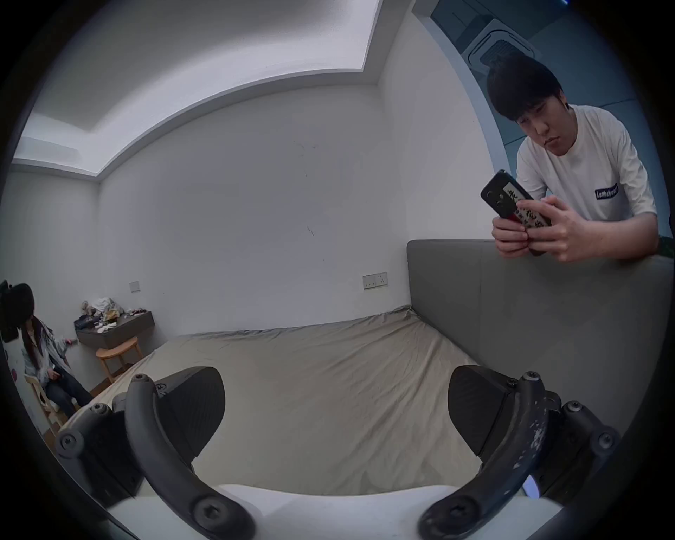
<question>How far into the scene is point (430, 123), counting from the camera?</question>
<answer>Roughly 76.1 cm.</answer>
<question>I'm wondering how far point (485, 249) is from point (431, 316).</question>
<answer>Roughly 60.6 cm.</answer>
<question>Farther one, point (242, 175) or point (502, 336)?</question>
<answer>Point (242, 175).</answer>
<question>What distance is point (308, 340) from the camera at?</question>
<answer>Roughly 115.6 cm.</answer>
<question>Depth check: is point (485, 249) in front of point (327, 124) from the camera's point of view?</question>
<answer>Yes.</answer>
<question>distance from camera to point (431, 316)?</question>
<answer>Roughly 106.3 cm.</answer>
